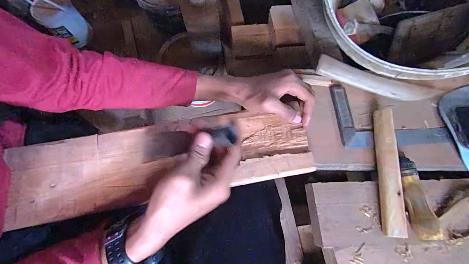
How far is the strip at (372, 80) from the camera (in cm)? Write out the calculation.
Endpoints: (318, 60), (434, 96)
Real size ≈ 22.3 cm
Size in the image = √((434 − 318)² + (96 − 60)²) = 121 px
Focal length ≈ 220 px
Distance from the camera = focal length × real size ÷ size in the image = 220 × 22.3 ÷ 121 = 40.5 cm
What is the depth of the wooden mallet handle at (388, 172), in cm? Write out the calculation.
Endpoints: (381, 109), (395, 237)
Real size ≈ 20.5 cm
Size in the image = √((395 − 381)² + (237 − 109)²) = 129 px
Distance from the camera = focal length × real size ÷ size in the image = 220 × 20.5 ÷ 129 = 35.0 cm
